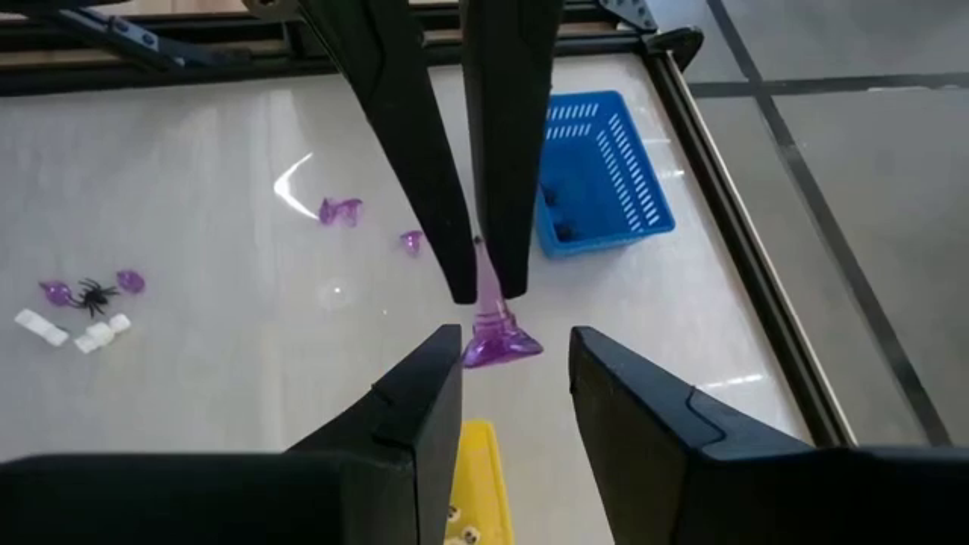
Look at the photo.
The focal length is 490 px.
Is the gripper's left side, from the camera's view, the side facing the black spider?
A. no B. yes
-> B. yes
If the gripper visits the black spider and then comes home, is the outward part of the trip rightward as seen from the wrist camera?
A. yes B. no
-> B. no
